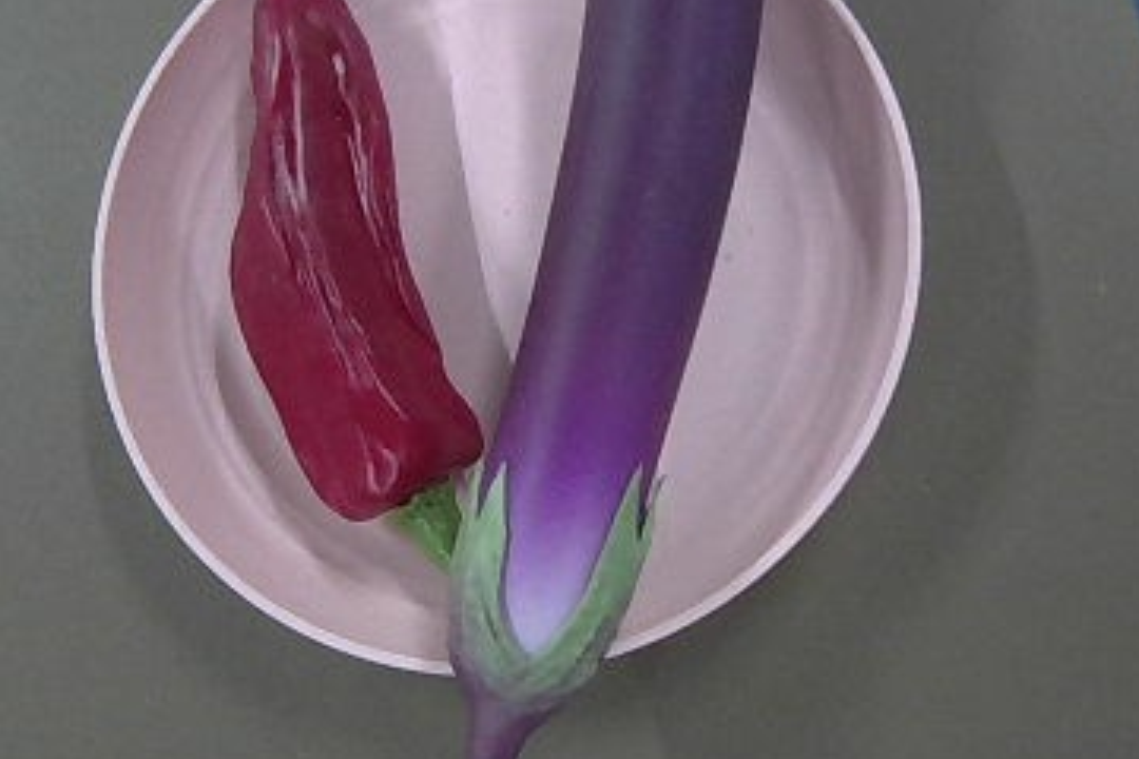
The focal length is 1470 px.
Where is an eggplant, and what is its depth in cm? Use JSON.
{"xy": [634, 156], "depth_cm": 31.1}
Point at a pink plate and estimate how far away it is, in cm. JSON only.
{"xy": [827, 295], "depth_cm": 35.4}
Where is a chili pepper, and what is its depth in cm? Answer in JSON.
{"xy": [333, 295], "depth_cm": 33.5}
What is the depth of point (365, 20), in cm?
38.2
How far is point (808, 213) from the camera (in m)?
0.359
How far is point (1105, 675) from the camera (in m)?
0.337
